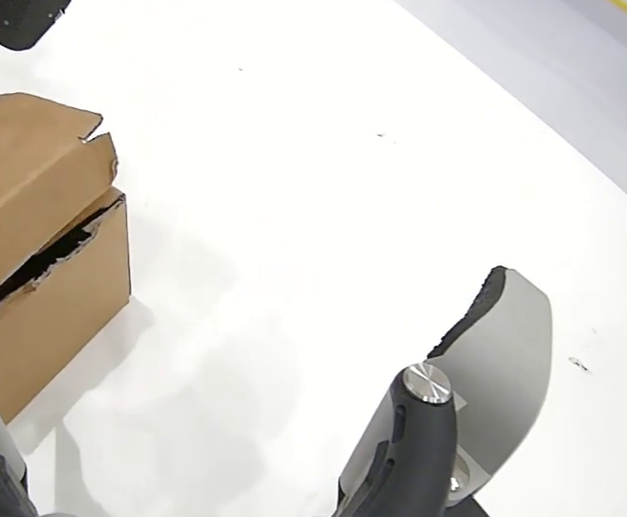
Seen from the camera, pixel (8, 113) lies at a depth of 5.3 inches.
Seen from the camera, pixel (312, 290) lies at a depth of 10.0 inches.
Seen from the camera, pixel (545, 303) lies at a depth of 4.0 inches.
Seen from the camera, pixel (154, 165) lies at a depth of 10.6 inches.
